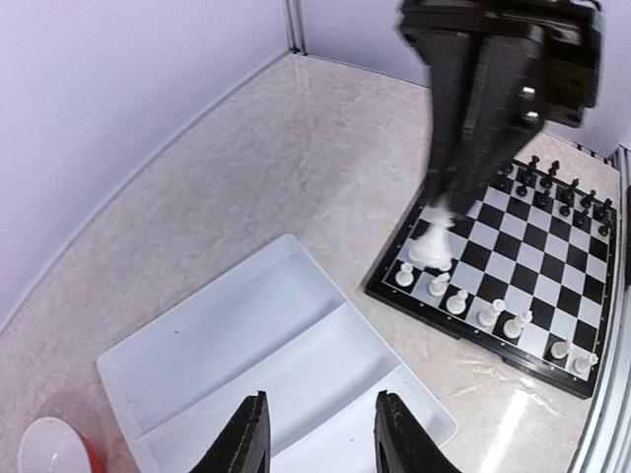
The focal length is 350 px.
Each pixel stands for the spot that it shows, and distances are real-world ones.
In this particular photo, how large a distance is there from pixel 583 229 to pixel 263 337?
421 mm

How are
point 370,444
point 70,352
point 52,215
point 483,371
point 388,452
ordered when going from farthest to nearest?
point 52,215 → point 70,352 → point 483,371 → point 370,444 → point 388,452

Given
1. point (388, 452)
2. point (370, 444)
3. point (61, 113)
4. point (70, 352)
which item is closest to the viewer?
point (388, 452)

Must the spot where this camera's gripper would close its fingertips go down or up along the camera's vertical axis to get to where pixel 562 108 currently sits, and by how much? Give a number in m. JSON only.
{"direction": "up", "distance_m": 0.110}

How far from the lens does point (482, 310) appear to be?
0.323m

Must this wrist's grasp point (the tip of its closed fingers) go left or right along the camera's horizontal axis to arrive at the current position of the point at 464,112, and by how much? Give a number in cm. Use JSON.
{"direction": "right", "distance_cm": 5.9}

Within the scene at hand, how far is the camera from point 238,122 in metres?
0.566

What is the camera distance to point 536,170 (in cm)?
42.8

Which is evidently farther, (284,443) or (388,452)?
(284,443)

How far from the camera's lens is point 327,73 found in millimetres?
631

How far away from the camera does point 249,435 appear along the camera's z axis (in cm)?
7.4

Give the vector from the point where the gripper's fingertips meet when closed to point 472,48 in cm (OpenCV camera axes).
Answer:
(6.1, -12.6, 2.2)

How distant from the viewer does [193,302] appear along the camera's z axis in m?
0.360

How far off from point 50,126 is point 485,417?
64.7cm

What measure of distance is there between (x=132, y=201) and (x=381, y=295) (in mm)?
394

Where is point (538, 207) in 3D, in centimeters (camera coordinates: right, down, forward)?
(28.9, -3.8, 39.1)

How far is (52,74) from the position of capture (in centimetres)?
34.5

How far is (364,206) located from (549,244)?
24.1 centimetres

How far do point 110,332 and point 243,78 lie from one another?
0.554 m

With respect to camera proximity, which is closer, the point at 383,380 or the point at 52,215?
the point at 383,380

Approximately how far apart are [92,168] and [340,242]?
41.1 centimetres

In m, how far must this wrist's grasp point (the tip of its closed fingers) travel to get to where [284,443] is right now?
0.243

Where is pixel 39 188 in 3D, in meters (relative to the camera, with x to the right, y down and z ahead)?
(-0.413, -0.072, 0.402)

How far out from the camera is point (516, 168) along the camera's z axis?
0.434 metres

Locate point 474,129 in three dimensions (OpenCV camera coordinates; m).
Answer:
(0.061, -0.042, 0.121)

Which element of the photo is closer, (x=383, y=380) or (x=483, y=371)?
(x=383, y=380)

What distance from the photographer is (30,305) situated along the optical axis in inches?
15.62
